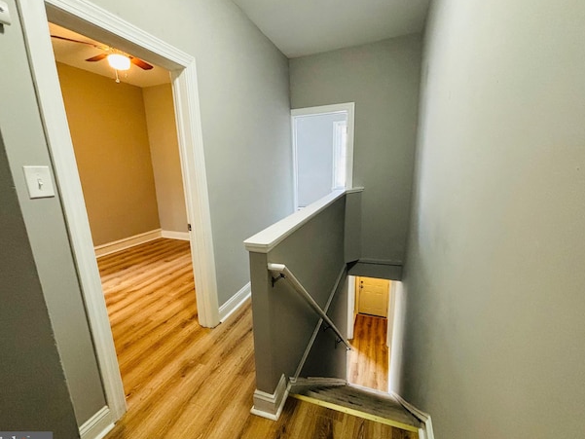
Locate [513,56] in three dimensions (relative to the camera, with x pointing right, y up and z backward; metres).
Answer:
(0.61, 0.45, -0.69)

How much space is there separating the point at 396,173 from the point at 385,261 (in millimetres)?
1327

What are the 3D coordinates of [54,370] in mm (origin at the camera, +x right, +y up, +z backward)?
(-519, -328, -508)

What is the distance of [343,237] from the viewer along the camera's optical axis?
3.53 meters

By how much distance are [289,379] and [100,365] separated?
1.05 m

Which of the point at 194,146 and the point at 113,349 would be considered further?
the point at 194,146

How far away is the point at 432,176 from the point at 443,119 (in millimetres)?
425

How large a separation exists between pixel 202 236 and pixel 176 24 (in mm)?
1491

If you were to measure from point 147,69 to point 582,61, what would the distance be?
432 cm

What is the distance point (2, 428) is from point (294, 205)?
3547mm

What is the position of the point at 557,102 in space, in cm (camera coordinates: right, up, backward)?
(52, 23, -49)

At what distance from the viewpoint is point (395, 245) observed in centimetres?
364

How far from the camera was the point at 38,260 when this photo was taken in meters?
0.93

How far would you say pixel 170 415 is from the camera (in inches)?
51.6

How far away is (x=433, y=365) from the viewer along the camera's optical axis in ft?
4.48

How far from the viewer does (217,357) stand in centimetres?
174

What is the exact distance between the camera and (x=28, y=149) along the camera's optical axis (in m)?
0.91

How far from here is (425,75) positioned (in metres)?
2.48

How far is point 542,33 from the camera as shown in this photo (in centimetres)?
55

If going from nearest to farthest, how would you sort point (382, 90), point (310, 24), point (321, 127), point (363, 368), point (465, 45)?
point (465, 45) < point (310, 24) < point (382, 90) < point (363, 368) < point (321, 127)

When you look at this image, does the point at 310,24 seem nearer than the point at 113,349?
No

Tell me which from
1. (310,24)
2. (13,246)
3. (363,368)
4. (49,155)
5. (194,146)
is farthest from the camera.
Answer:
(363,368)

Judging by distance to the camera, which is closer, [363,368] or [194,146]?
[194,146]
